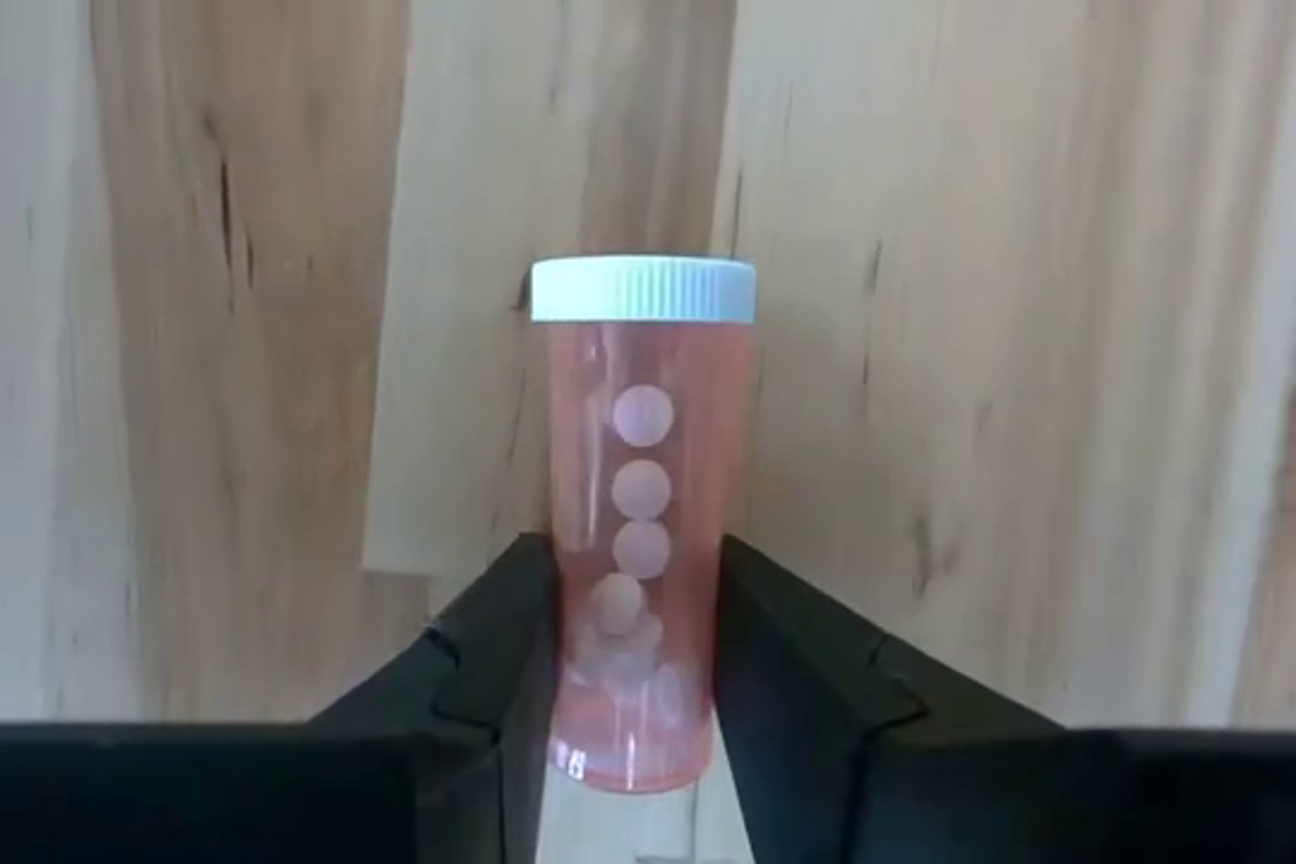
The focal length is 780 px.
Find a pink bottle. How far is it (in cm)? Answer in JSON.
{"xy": [649, 315], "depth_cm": 8.8}
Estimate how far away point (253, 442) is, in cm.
11.0
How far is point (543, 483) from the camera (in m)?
0.111
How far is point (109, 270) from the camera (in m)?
0.107
